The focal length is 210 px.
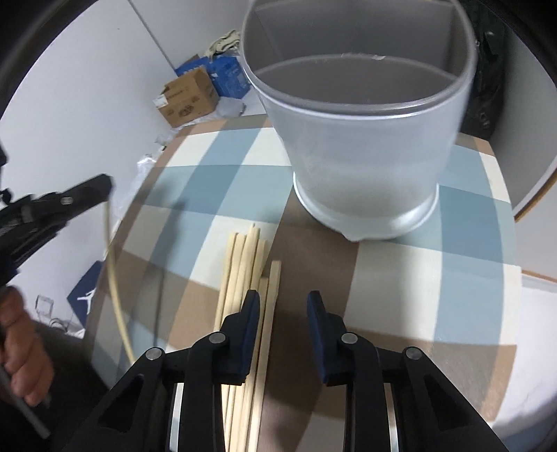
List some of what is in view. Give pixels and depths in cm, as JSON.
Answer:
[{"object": "translucent grey plastic utensil holder", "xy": [362, 146], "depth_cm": 7.1}]

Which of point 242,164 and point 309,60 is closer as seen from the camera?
point 309,60

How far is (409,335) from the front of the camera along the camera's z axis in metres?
0.110

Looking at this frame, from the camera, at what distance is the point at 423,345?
0.104 meters

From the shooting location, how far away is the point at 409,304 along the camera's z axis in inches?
4.68

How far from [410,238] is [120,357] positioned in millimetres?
294

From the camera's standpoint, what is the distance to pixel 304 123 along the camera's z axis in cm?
7.2

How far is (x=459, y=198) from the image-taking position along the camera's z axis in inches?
5.32

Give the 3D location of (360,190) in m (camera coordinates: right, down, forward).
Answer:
(0.037, -0.025, 0.099)

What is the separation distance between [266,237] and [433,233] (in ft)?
0.429

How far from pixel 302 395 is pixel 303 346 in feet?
0.113

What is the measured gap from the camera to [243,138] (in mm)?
232

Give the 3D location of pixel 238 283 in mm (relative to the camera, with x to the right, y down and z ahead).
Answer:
(-34, 32, 155)

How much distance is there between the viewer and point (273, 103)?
0.240 ft

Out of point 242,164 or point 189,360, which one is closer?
point 189,360

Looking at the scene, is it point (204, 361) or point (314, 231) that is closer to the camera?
point (204, 361)

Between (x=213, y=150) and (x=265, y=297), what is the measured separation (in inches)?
7.53

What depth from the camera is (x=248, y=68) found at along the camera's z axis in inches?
2.82
